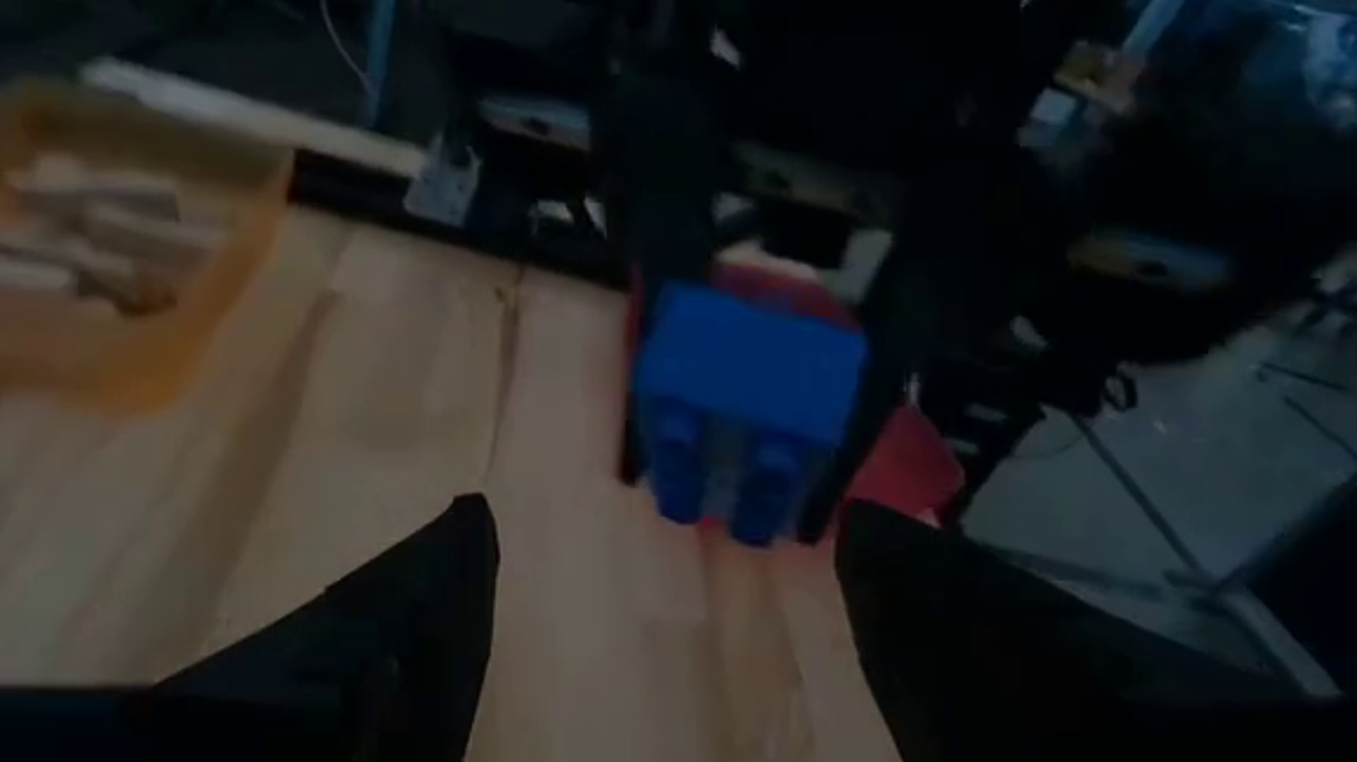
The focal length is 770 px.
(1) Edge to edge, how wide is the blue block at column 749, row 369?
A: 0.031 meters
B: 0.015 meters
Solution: A
